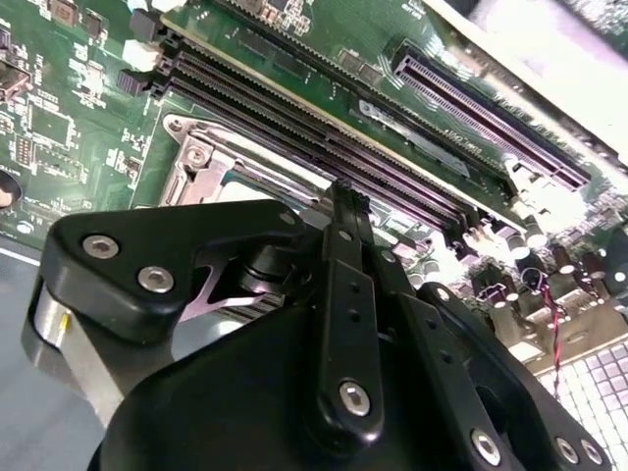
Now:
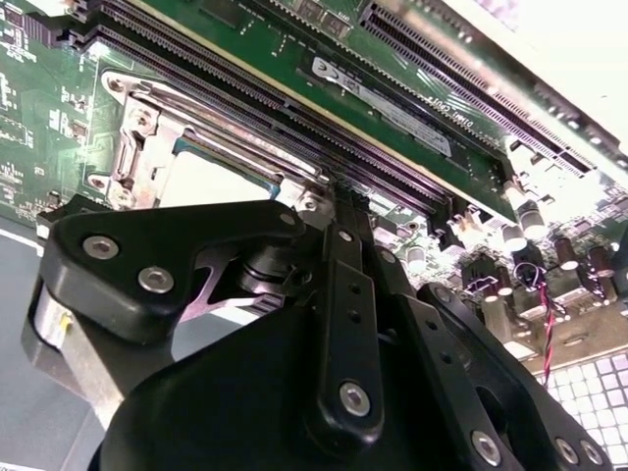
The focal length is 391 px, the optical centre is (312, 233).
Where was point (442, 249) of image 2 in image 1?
[459, 259]
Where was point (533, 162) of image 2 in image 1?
[531, 181]
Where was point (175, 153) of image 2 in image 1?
[223, 184]
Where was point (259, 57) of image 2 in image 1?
[320, 99]
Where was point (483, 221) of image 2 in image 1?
[495, 232]
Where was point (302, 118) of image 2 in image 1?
[339, 149]
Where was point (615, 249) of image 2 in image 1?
[603, 255]
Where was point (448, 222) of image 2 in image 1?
[464, 235]
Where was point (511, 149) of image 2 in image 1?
[513, 170]
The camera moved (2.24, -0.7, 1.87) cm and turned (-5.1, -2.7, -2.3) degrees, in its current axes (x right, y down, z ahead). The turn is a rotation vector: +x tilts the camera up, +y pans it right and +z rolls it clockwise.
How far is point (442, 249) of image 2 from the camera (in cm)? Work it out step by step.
In image 1: (459, 259)
Lens distortion: small
Without the rotation = (459, 259) rotated by (5.1, 2.7, 2.3) degrees = (480, 231)
Shift in x = 480 - 442 = 38 px
Pixels from centre = 480 - 312 = 168 px
Depth = (focal length × move right - pixels from centre × move ahead) / shift = (391 × 2.24 - 168 × 1.87) / 38 = (875.84 - 314.16) / 38 = 561.68 / 38 = 14.8 cm
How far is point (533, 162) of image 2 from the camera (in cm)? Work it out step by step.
In image 1: (531, 181)
Lens distortion: small
Without the rotation = (531, 181) rotated by (5.1, 2.7, 2.3) degrees = (562, 153)
Shift in x = 562 - 533 = 29 px
Pixels from centre = 562 - 312 = 250 px
Depth = (focal length × move right - pixels from centre × move ahead) / shift = (391 × 2.24 - 250 × 1.87) / 29 = (875.84 - 467.5) / 29 = 408.34 / 29 = 14.1 cm
